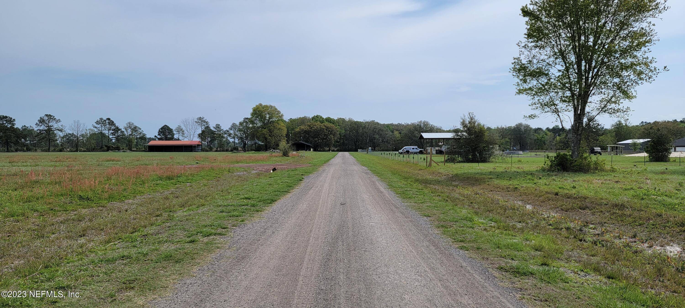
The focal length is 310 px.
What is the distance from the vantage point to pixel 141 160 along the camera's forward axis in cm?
3747

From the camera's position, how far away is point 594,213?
9.16m

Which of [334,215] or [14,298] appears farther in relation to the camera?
[334,215]

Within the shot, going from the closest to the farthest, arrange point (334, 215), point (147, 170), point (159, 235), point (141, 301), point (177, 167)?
1. point (141, 301)
2. point (159, 235)
3. point (334, 215)
4. point (147, 170)
5. point (177, 167)

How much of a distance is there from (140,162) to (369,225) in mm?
33813

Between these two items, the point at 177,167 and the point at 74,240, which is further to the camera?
the point at 177,167

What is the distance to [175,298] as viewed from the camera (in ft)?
11.9

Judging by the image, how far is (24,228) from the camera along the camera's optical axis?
7.21 metres

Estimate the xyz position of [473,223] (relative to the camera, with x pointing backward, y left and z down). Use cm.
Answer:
(-771, -324, 172)

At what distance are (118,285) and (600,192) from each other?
563 inches

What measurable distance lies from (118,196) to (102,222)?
13.4ft

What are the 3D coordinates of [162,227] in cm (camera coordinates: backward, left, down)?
(-727, 420, 172)

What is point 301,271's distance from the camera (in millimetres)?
4438

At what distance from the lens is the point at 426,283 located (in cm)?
407

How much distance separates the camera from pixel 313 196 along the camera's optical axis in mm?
11555

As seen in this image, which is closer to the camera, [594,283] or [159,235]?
[594,283]

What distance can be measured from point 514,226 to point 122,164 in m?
32.6

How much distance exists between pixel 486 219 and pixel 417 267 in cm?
447

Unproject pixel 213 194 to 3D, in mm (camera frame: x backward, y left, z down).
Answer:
(-12453, 5168, 1604)

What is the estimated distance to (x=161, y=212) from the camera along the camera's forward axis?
9.03m

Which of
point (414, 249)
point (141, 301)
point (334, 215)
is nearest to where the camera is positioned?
point (141, 301)

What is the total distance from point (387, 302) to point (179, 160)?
1558 inches

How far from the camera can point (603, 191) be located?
11570mm
